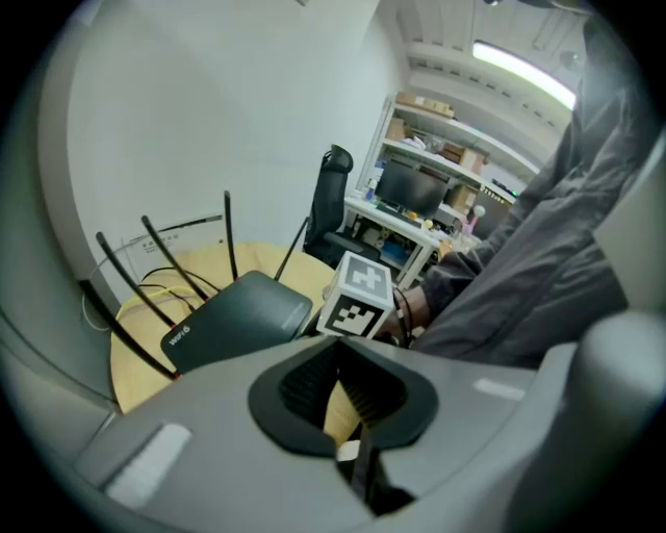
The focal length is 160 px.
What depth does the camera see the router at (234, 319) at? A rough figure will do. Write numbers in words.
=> twenty-four centimetres
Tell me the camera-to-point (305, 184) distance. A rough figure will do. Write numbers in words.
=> seventy-one centimetres
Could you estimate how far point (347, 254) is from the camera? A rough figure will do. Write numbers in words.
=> nineteen centimetres
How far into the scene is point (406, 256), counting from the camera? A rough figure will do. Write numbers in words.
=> two hundred two centimetres
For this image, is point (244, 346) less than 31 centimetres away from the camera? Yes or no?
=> yes
